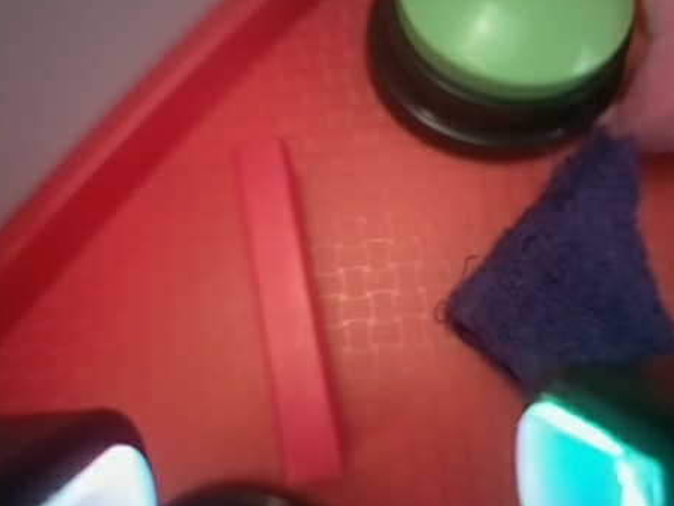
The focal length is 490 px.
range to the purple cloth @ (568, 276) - 0.14 m
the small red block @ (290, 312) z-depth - 0.13 m
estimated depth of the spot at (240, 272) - 0.16 m
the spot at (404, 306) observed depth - 0.15 m
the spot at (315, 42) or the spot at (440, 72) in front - The spot at (440, 72)
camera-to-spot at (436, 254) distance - 0.16 m
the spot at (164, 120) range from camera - 0.16 m
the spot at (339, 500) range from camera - 0.14 m
